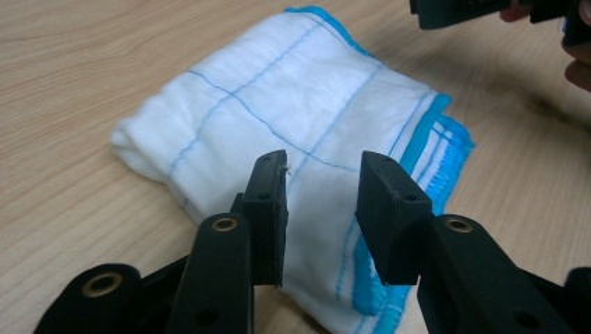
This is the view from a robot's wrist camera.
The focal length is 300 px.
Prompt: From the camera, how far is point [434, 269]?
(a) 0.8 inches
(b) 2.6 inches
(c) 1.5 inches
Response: b

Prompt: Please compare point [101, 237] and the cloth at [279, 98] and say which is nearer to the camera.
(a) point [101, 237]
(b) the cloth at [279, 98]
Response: a

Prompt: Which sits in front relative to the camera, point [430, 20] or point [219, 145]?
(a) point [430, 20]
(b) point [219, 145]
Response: b

